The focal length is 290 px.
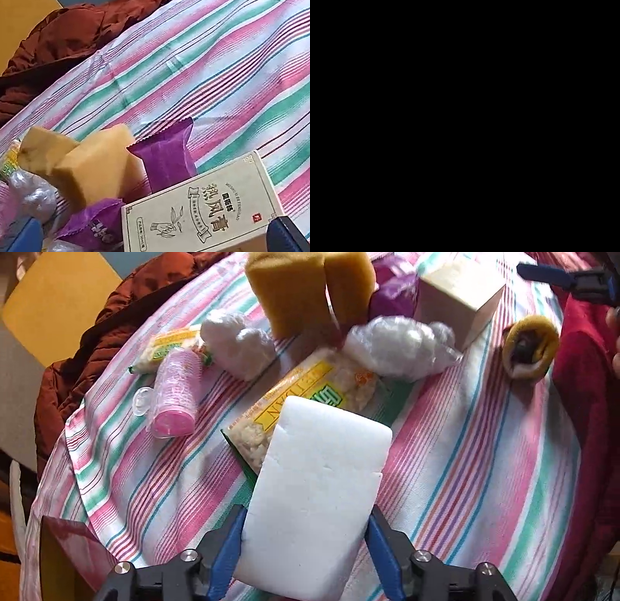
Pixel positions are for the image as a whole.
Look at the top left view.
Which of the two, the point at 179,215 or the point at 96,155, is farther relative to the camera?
the point at 96,155

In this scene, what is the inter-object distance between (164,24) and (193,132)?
7.82 inches

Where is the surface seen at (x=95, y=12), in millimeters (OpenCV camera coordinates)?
(-119, -229, 550)

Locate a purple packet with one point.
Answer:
[167, 156]

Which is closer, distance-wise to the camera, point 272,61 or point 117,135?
point 117,135

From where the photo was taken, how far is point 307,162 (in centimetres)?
19.0

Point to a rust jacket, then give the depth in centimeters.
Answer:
(60,45), 52.8 centimeters

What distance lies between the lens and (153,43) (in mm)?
378

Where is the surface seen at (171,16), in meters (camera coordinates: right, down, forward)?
(0.024, -0.157, 0.398)

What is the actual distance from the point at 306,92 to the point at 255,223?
0.459ft

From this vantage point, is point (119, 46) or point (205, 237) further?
point (119, 46)

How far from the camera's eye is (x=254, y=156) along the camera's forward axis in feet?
0.531

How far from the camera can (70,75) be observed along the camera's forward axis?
17.18 inches

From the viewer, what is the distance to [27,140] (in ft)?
0.801

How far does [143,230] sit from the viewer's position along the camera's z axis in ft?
0.550

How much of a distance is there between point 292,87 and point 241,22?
0.407 ft

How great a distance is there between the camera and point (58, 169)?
0.214m

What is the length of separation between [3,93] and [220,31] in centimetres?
46.4

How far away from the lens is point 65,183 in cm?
21.6

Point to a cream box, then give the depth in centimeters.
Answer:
(198,220), 15.5 centimeters
